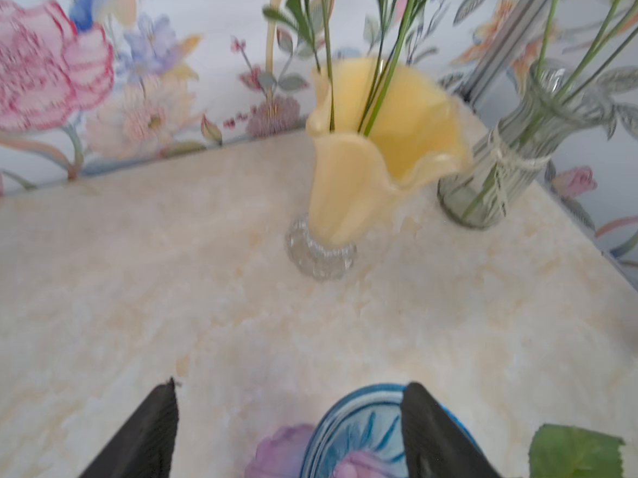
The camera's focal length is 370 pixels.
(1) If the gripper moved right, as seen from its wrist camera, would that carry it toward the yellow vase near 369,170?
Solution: yes
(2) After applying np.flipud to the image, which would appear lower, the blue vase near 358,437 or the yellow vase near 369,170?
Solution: the yellow vase
